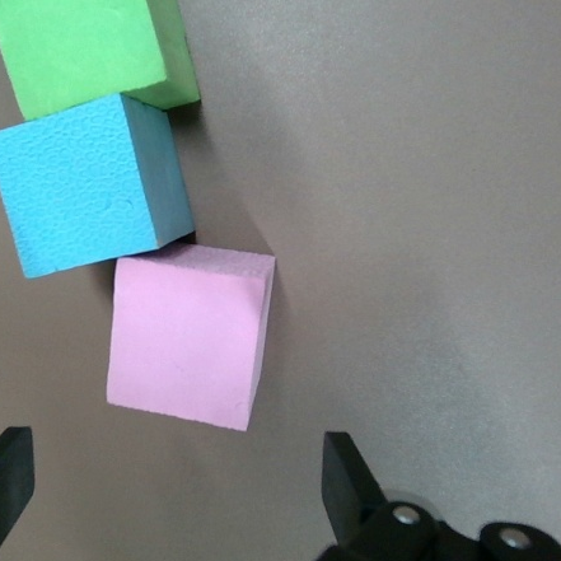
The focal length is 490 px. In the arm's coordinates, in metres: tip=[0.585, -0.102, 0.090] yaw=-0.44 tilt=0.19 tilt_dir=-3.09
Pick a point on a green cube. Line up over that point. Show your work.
Green cube: pixel (82, 31)
Where the gripper would land: (200, 407)
Offset right in the image ≈ -0.040 m
Offset up in the image ≈ 0.145 m
Image right, in the arm's axes = (cos(yaw), sin(yaw)) = (cos(-0.44), sin(-0.44)) = (0.905, -0.426)
Image up, in the arm's axes = (-sin(yaw), cos(yaw)) = (0.426, 0.905)
Move = offset right × image right + offset up × image up = -0.040 × (0.905, -0.426) + 0.145 × (0.426, 0.905) = (0.026, 0.148) m
New position = tip + move = (0.585, -0.102) + (0.026, 0.148) = (0.611, 0.046) m
Distance to move = √(0.026² + 0.148²) = 0.150 m
Lined up to begin with (within 0.02 m)? 0.150 ≥ 0.02, so no
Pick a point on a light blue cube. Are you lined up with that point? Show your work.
Light blue cube: pixel (82, 183)
Where the gripper would land: (200, 407)
Offset right in the image ≈ -0.043 m
Offset up in the image ≈ 0.090 m
Image right, in the arm's axes = (cos(yaw), sin(yaw)) = (cos(-0.44), sin(-0.44)) = (0.905, -0.426)
Image up, in the arm's axes = (-sin(yaw), cos(yaw)) = (0.426, 0.905)
Move = offset right × image right + offset up × image up = -0.043 × (0.905, -0.426) + 0.090 × (0.426, 0.905) = (-0.001, 0.100) m
New position = tip + move = (0.585, -0.102) + (-0.001, 0.100) = (0.584, -0.002) m
Distance to move = √((-0.001)² + 0.100²) = 0.100 m
Lined up (within 0.02 m)? 0.100 ≥ 0.02, so no
